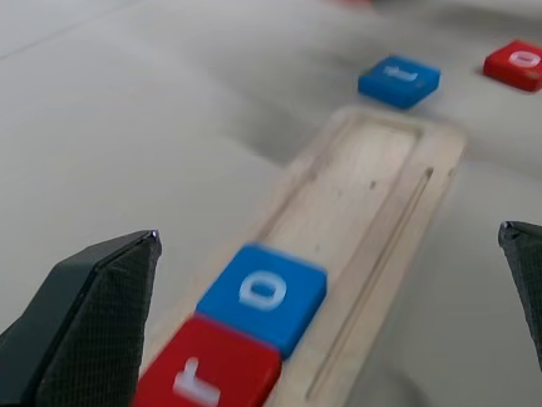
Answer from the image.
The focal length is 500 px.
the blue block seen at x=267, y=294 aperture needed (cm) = 3.2
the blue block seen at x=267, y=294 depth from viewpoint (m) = 0.148
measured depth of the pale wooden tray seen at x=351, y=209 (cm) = 18.5
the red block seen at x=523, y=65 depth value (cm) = 24.4
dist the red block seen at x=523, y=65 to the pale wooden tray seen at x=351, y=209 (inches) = 5.2
